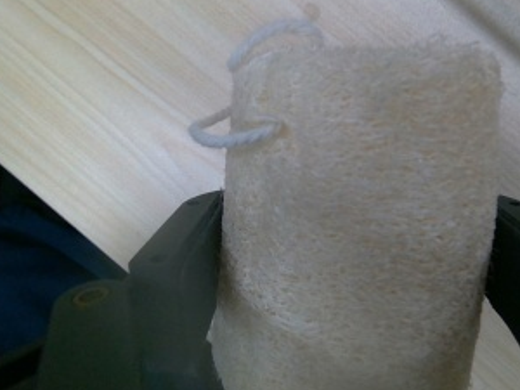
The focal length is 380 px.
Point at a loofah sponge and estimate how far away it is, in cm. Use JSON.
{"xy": [359, 236], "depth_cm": 6.7}
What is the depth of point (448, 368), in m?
0.08
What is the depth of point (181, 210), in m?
0.09
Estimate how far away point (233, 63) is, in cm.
14.7
